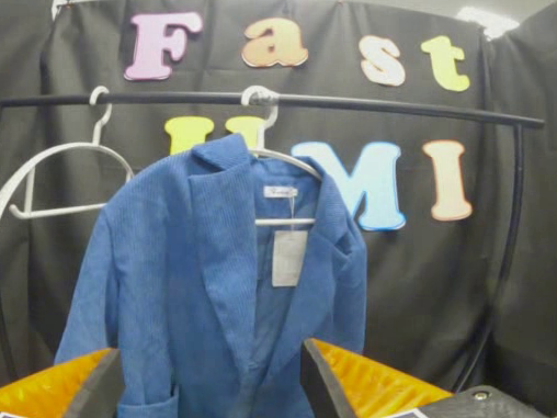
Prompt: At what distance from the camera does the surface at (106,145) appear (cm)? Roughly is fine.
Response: 116 centimetres

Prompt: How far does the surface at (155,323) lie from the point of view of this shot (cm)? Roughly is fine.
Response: 37 centimetres

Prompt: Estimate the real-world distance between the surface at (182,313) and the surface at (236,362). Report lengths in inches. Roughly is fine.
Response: 4 inches

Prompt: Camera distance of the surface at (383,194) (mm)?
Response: 1045 millimetres

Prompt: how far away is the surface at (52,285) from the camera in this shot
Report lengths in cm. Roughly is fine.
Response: 111 centimetres

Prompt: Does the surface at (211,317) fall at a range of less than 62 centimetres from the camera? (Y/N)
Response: Y

